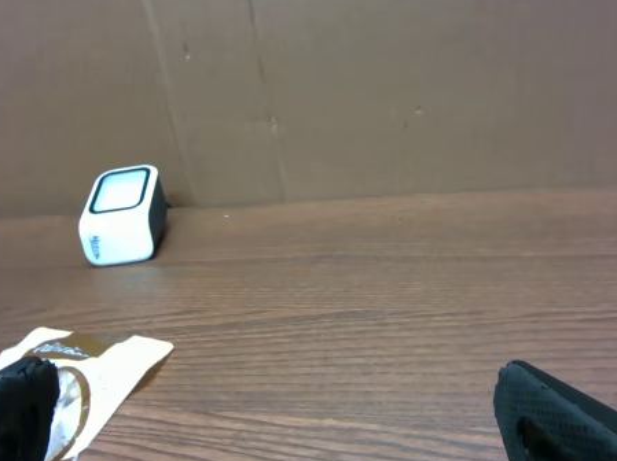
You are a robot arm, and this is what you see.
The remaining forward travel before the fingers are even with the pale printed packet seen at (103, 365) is 22.8 centimetres.
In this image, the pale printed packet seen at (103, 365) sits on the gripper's left.
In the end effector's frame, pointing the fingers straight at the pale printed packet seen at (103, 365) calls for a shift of 16.0 centimetres left and 20.8 centimetres down.
